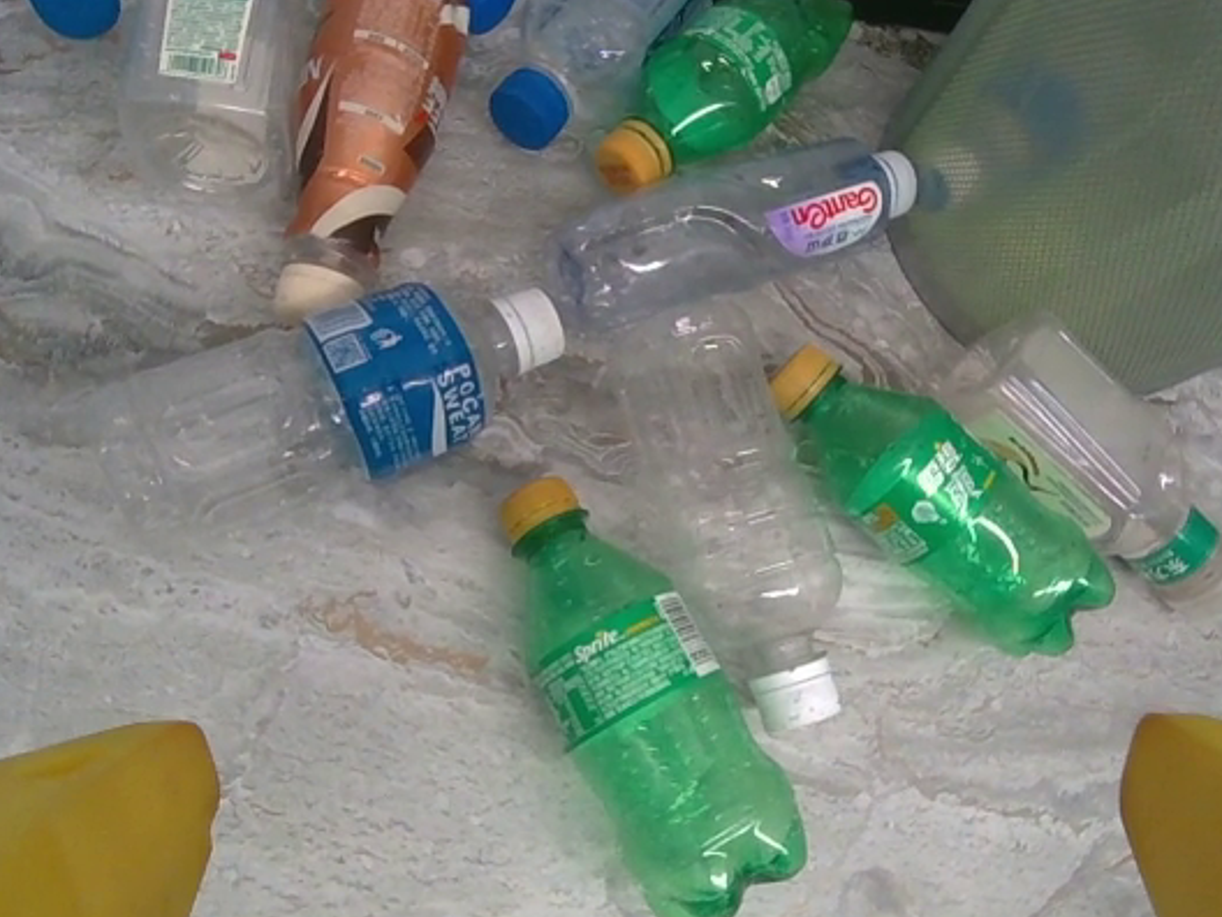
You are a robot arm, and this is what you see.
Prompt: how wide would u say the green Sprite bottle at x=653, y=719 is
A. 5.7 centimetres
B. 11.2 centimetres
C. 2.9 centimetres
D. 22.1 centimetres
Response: A. 5.7 centimetres

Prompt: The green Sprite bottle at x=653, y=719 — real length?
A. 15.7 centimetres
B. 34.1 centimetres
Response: A. 15.7 centimetres

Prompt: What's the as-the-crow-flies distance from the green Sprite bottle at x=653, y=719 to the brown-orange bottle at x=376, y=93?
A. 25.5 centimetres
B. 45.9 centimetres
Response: A. 25.5 centimetres

